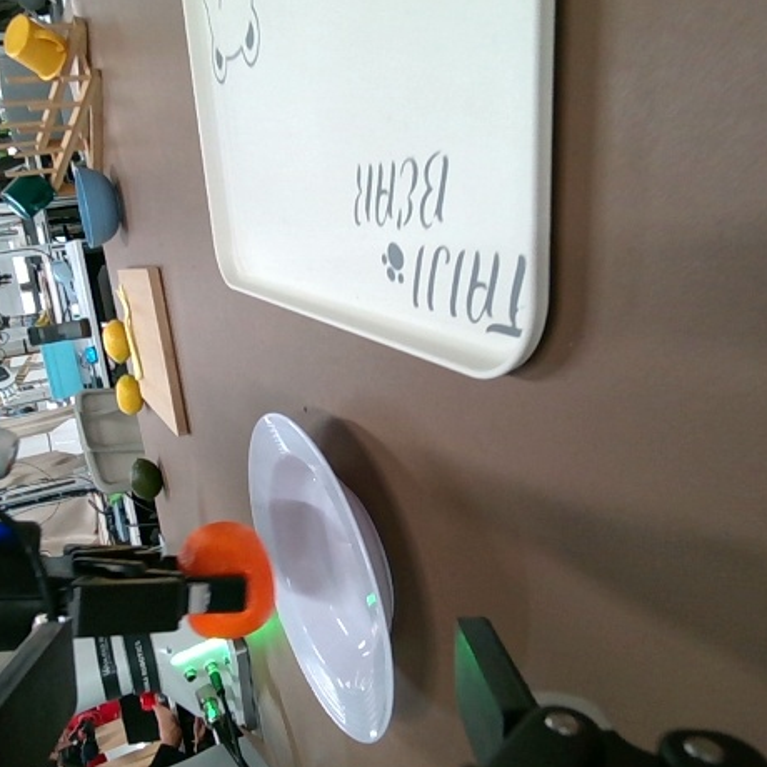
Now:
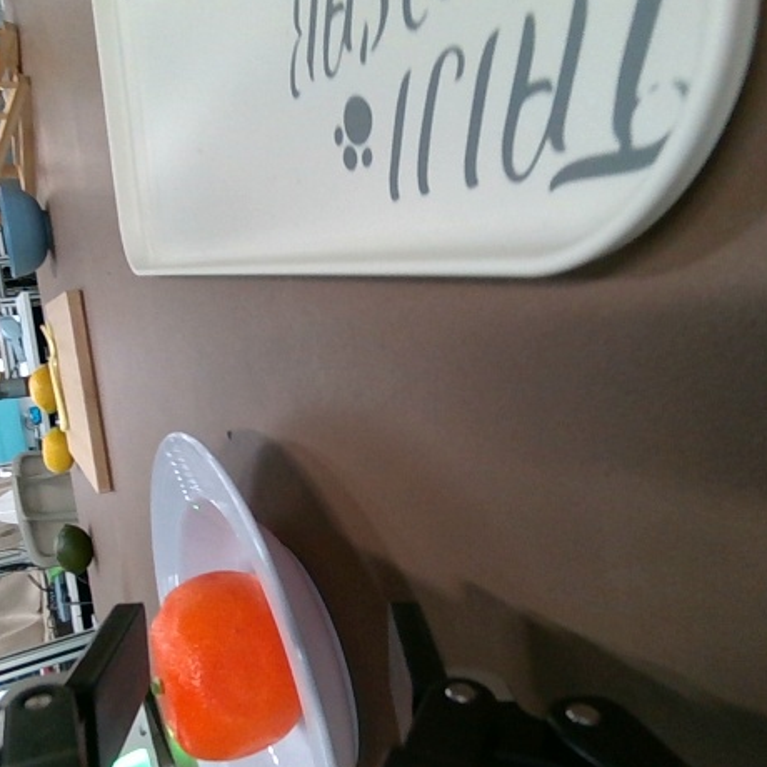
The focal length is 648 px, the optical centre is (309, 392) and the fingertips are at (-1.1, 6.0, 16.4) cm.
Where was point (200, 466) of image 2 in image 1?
[295, 437]
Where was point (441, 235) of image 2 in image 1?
[438, 336]
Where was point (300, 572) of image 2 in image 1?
[360, 506]
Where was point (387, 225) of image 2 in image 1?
[411, 319]
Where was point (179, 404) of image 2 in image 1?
[260, 380]
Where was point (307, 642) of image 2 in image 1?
[365, 542]
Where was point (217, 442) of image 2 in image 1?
[295, 413]
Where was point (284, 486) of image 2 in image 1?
[346, 447]
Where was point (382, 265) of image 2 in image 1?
[408, 348]
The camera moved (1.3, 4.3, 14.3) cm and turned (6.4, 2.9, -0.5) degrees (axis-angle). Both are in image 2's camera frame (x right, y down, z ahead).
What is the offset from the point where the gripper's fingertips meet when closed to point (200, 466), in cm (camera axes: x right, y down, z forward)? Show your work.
In image 1: (295, 437)
Lens distortion: small
Without the rotation = (295, 437) rotated by (-6.4, -2.9, 0.5) degrees = (261, 511)
Shift in x = 261 - 200 = 61 px
Pixels from centre = 261 - 309 = -48 px
Depth = (focal length × move right - pixels from centre × move ahead) / shift = (648 × 1.3 - (-48) × 14.3) / 61 = (842.4 - (-686.4)) / 61 = 1528.8 / 61 = 25.1 cm
Right of the camera = (x - centre x) × depth / focal length = (200 - 309) × 25.1 / 648 = -4.2 cm
Down from the camera = (y - centre y) × depth / focal length = (466 - 392) × 25.1 / 648 = 2.9 cm
From the fingertips = (right, down, depth) - fingertips = (-4.2, 2.9, 25.1) - (-1.1, 6.0, 16.4) = (-3.1, -3.1, 8.7) cm
Between the fingers? no
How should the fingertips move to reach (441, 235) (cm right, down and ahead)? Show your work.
In image 1: (438, 336)
Lens distortion: small
Without the rotation = (438, 336) rotated by (-6.4, -2.9, 0.5) degrees = (404, 410)
Shift in y = 410 - 235 = 175 px
Pixels from centre = 410 - 392 = 18 px
Depth = (focal length × move down - pixels from centre × move ahead) / shift = (648 × 4.3 - 18 × 14.3) / 175 = (2786.4 - 257.4) / 175 = 2529 / 175 = 14.5 cm
Right of the camera = (x - centre x) × depth / focal length = (441 - 309) × 14.5 / 648 = 3.0 cm
Down from the camera = (y - centre y) × depth / focal length = (235 - 392) × 14.5 / 648 = -3.5 cm
From the fingertips = (right, down, depth) - fingertips = (3.0, -3.5, 14.5) - (-1.1, 6.0, 16.4) = (4.1, -9.5, -1.9) cm
Between the fingers? no
